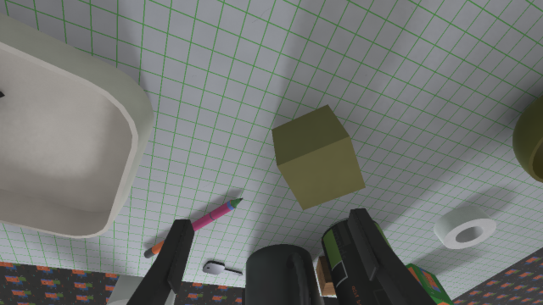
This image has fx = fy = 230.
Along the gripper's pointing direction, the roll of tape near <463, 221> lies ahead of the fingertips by 3.0 inches.
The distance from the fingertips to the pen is 5.6 inches.
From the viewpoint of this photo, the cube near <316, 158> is 6.0 inches away.
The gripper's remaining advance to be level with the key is 3.3 inches.
